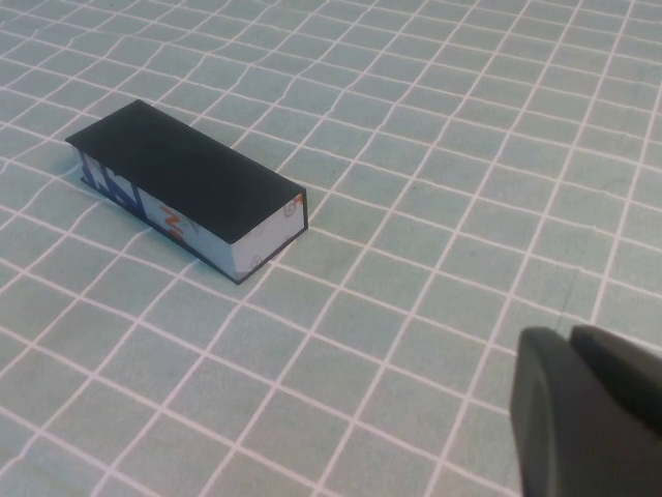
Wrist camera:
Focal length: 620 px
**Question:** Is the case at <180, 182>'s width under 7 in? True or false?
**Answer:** true

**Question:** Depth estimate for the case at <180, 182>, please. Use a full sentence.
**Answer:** In camera coordinates, the case at <180, 182> has a depth of 16.3 in.

